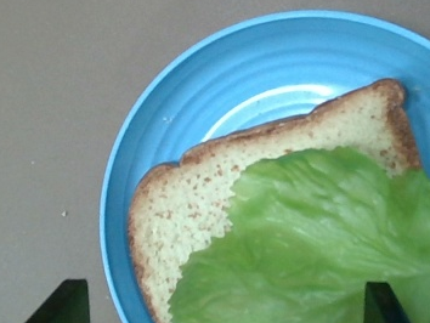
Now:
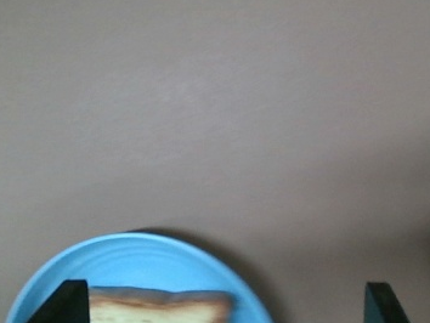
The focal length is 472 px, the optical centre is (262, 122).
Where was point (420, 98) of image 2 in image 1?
out of view
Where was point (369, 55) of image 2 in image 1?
out of view
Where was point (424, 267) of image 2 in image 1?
out of view
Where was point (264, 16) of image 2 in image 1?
out of view
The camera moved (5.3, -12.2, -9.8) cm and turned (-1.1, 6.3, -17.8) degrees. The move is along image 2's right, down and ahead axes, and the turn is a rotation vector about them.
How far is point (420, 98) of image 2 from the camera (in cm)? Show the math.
Match in image 1: out of view, so can't triangulate
Depth by eye ≈ 30.6 cm
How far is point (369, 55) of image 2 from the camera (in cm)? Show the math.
Match in image 1: out of view, so can't triangulate
Depth by eye ≈ 31.1 cm
